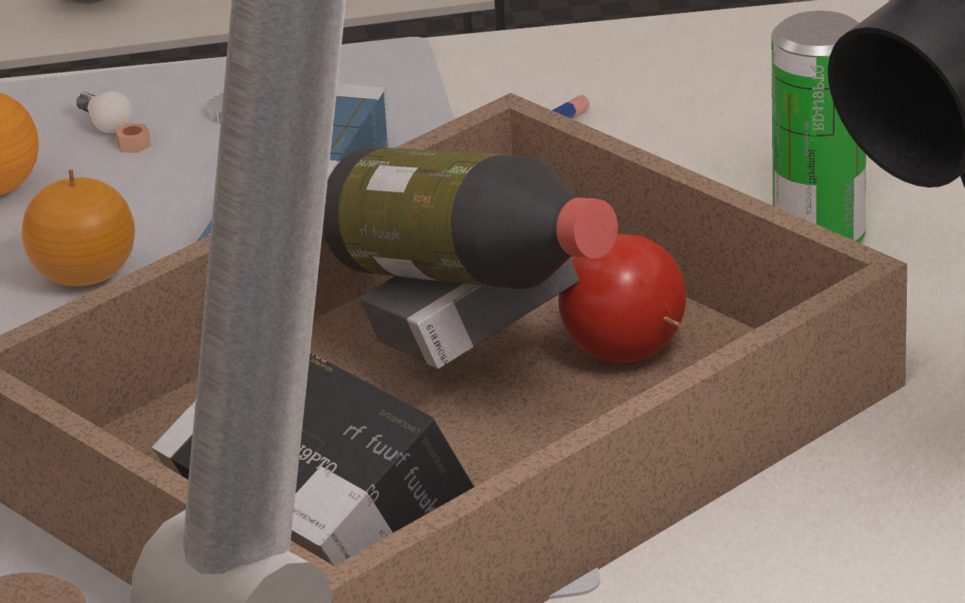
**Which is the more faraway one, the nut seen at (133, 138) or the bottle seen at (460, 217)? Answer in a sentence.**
The nut is the farther one.

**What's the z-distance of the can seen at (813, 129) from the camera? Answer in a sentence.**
It's 6.1 ft away.

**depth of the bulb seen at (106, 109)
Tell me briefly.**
6.8 ft from the camera.

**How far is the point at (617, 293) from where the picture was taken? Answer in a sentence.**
I'd say 5.8 ft.

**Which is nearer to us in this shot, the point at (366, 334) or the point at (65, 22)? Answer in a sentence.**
That would be the point at (366, 334).

